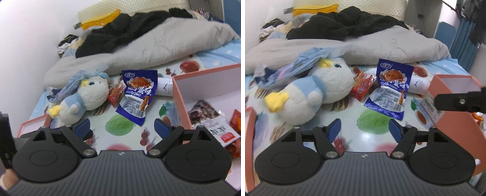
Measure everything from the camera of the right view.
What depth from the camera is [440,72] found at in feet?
1.775

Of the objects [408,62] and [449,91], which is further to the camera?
[408,62]

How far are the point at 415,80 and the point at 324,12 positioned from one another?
151.4cm

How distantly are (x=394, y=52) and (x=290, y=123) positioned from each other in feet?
1.576

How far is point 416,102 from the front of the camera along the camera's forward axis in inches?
13.92

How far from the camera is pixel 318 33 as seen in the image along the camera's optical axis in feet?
1.608

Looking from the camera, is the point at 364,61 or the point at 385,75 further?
the point at 364,61

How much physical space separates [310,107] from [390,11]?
1.950 meters

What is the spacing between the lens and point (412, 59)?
1.652 ft

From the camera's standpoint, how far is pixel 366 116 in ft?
0.964

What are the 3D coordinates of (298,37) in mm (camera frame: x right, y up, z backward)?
(-372, 320, -490)

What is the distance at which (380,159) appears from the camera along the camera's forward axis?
0.056 metres

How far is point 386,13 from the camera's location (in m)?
1.473

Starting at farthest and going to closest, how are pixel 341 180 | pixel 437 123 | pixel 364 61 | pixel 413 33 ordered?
pixel 413 33, pixel 364 61, pixel 437 123, pixel 341 180

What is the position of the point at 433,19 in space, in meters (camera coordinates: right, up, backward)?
(1.207, 1.317, -1.379)

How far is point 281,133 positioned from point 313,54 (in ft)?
0.736

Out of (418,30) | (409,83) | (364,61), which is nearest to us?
(409,83)

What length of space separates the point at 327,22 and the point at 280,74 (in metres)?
0.422

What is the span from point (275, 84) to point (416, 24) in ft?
7.676

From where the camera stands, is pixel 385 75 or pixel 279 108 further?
pixel 385 75

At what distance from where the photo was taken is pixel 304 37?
0.490 meters

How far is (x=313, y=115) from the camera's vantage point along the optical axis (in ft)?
0.768

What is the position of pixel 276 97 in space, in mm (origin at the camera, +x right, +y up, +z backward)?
(-181, -5, -176)
